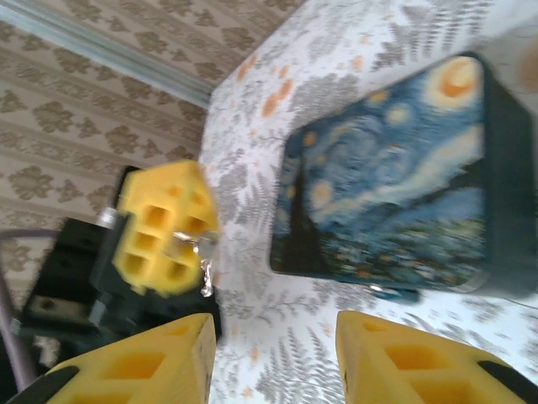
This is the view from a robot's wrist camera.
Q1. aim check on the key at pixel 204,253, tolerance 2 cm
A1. No

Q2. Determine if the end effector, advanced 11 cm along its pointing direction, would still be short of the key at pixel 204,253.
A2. No

